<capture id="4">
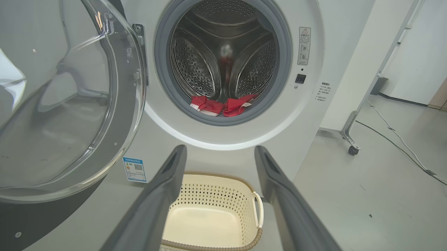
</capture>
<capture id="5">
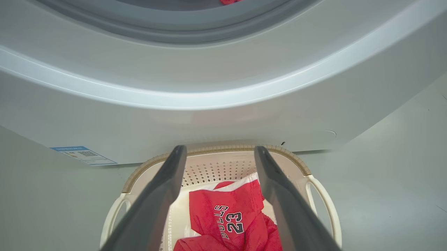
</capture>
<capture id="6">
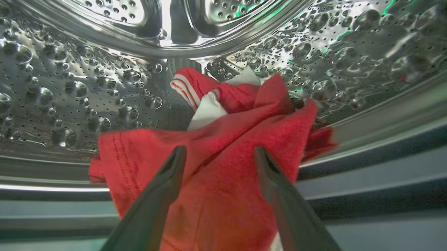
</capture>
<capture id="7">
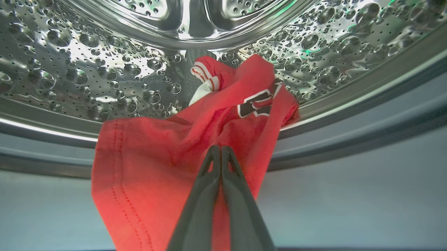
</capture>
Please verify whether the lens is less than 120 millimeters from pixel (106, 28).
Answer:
nope
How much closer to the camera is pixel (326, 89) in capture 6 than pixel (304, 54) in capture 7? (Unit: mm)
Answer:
56 millimeters
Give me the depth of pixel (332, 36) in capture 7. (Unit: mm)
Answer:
about 246 millimeters
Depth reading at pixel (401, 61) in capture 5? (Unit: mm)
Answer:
about 162 millimeters
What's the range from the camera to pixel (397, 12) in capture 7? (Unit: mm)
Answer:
about 178 millimeters
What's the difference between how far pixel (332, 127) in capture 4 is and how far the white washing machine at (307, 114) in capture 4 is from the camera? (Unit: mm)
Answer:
about 742 millimeters
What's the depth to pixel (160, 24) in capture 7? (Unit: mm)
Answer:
about 317 millimeters
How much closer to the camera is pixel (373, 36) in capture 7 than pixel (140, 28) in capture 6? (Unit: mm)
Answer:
73 millimeters
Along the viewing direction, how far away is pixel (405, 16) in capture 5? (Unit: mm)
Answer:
about 128 millimeters
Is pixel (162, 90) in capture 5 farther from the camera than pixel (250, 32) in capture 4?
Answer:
nope
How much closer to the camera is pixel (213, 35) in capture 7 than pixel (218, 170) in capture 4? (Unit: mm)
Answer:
257 millimeters
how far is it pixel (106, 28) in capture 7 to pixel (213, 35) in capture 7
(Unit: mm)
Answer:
about 193 millimeters
